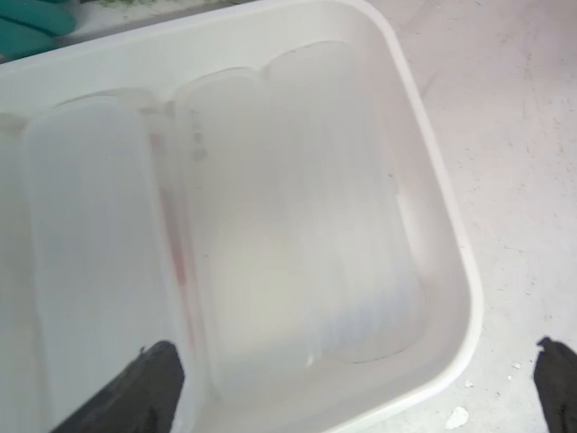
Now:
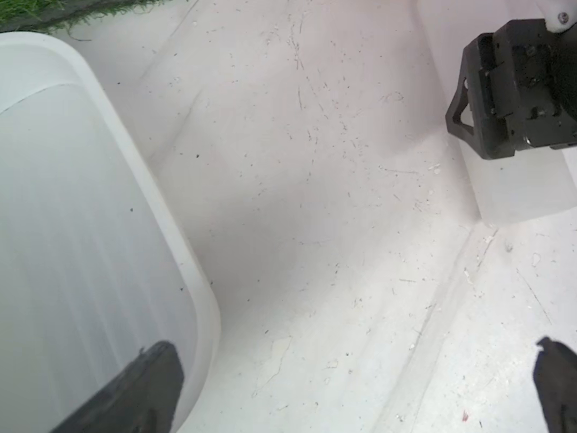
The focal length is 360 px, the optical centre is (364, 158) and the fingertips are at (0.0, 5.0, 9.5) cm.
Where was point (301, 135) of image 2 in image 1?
[520, 144]
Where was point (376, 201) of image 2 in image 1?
out of view
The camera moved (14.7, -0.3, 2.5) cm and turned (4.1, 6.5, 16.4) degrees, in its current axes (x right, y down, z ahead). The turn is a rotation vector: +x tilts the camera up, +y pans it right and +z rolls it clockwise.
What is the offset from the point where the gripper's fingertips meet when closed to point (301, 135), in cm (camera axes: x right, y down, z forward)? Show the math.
Match in image 1: (520, 144)
Lens distortion: small
Corrected for the turn = (520, 144) rotated by (-4.1, -6.5, -16.4) degrees = (467, 134)
Parallax in x = 467 - 301 = 166 px
Pixels from centre = 467 - 364 = 103 px
Depth = (focal length * move right - pixels from centre * move ahead) / parallax = (360 * 14.7 - 103 * 2.5) / 166 = (5292 - 257.5) / 166 = 5034.5 / 166 = 30.3 cm
Right of the camera = (x - centre x) * depth / focal length = (301 - 364) * 30.3 / 360 = -5.3 cm
Down from the camera = (y - centre y) * depth / focal length = (135 - 158) * 30.3 / 360 = -1.9 cm
Offset = (right, down, depth) - fingertips = (-5.3, -1.9, 30.3) - (0.0, 5.0, 9.5) = (-5.3, -6.9, 20.8) cm
Between the fingers? no
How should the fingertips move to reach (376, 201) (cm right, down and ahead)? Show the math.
Match in image 1: out of view, so can't triangulate
Estimated depth ~ 29.0 cm
Right of the camera ~ 0.9 cm
Down from the camera ~ 3.2 cm
Offset = (right, down, depth) - fingertips = (0.9, 3.2, 29.0) - (0.0, 5.0, 9.5) = (0.9, -1.8, 19.5) cm
Between the fingers? no
